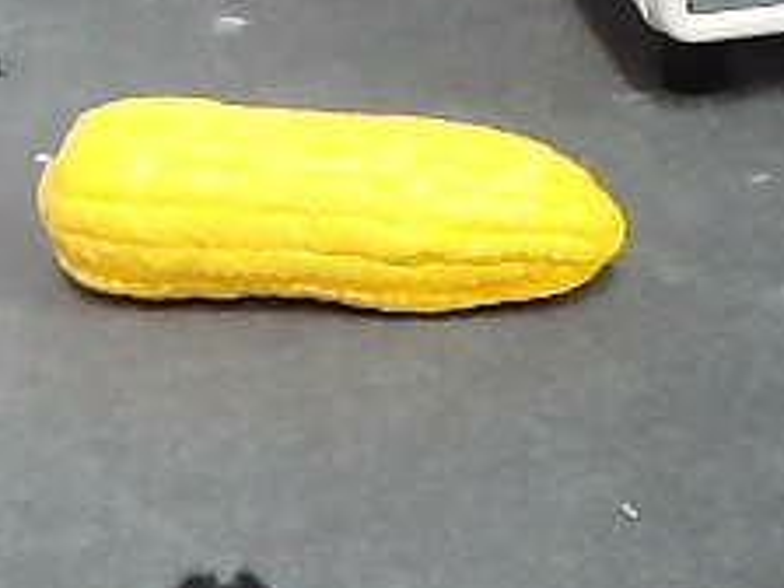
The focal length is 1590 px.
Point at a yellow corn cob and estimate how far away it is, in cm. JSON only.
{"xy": [166, 197], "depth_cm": 36.2}
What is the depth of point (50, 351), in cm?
37.4
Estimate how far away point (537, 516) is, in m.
0.31
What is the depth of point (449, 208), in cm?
35.2
